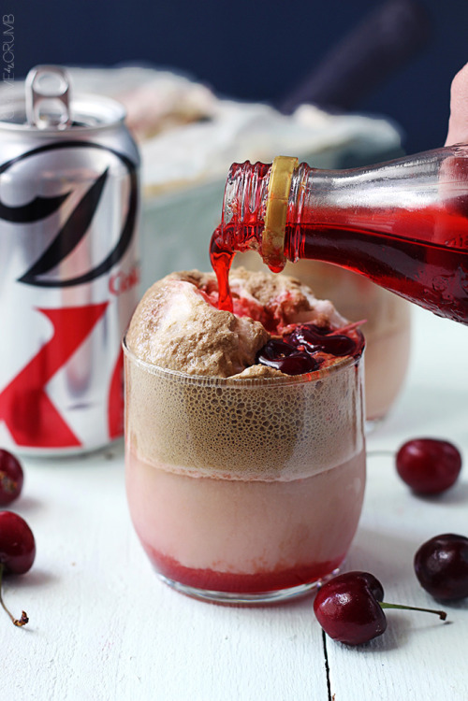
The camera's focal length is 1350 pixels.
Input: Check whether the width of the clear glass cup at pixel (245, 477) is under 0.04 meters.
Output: No.
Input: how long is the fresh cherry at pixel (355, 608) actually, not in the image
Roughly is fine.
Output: Best guess, 4 centimeters.
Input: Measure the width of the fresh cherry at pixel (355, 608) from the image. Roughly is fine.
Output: Approximately 2 centimeters.
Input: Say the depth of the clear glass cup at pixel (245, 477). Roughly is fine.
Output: Close to 40 centimeters.
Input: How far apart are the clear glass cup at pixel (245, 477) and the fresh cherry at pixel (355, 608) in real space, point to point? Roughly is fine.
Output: Around 5 centimeters.
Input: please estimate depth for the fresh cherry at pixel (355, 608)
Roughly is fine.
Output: Estimated at 40 centimeters.
